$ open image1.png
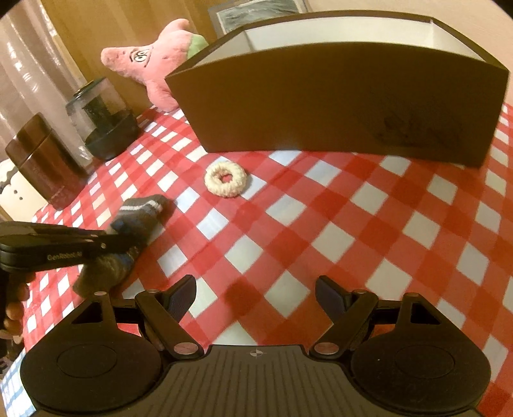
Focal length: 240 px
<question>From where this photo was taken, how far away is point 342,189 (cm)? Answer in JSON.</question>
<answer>{"value_cm": 20.7}</answer>
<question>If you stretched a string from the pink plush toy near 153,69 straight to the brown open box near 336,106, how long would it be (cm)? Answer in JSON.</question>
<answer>{"value_cm": 39.2}</answer>
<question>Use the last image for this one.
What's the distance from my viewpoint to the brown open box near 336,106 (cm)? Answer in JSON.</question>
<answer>{"value_cm": 18.8}</answer>
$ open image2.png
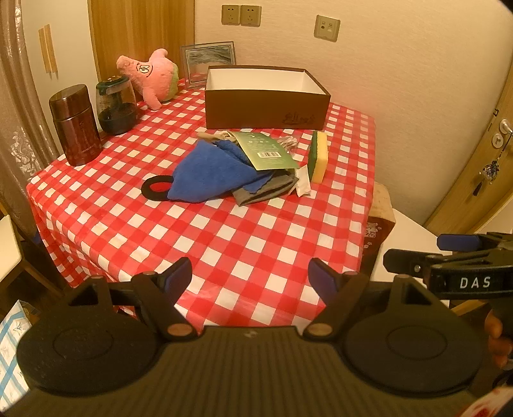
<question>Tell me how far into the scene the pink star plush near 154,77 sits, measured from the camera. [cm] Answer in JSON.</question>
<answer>{"value_cm": 64.5}</answer>
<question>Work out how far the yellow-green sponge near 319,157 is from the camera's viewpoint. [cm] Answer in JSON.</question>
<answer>{"value_cm": 46.2}</answer>
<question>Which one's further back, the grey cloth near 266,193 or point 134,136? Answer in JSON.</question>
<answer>{"value": "point 134,136"}</answer>
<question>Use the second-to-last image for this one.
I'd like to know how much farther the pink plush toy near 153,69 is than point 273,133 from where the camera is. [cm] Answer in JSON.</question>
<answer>{"value_cm": 13.4}</answer>
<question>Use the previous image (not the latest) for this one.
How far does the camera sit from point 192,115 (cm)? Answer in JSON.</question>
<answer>{"value_cm": 25.1}</answer>
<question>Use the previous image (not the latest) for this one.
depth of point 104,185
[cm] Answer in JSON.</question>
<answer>{"value_cm": 36.2}</answer>
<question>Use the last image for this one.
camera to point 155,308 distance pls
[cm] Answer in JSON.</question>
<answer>{"value_cm": 7.2}</answer>
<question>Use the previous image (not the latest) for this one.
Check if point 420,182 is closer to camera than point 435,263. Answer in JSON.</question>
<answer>{"value": false}</answer>
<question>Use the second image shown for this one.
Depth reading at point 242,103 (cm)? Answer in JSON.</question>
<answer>{"value_cm": 58.4}</answer>
